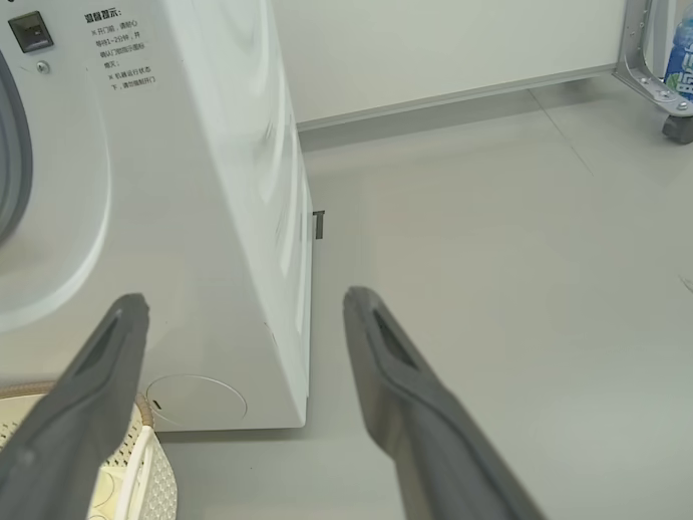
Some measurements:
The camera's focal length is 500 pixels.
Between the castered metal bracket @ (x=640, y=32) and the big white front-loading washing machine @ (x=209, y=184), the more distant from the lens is the castered metal bracket.
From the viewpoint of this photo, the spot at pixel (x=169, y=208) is 34 cm away.
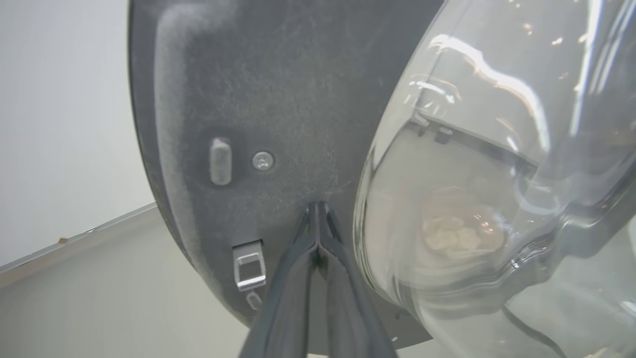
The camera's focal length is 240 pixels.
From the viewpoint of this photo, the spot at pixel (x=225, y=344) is 46 cm away.
